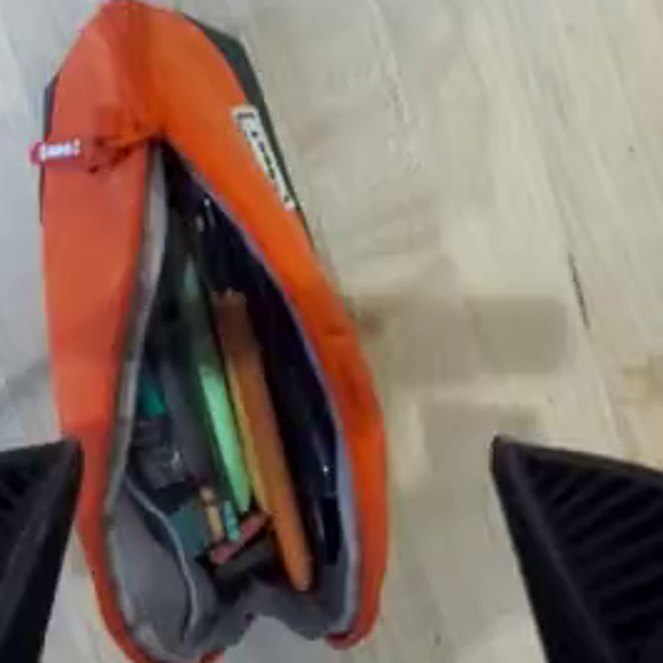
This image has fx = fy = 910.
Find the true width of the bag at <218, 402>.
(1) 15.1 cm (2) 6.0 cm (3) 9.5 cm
(3)
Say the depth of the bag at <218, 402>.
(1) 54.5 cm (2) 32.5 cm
(2)
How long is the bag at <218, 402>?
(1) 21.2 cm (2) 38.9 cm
(1)
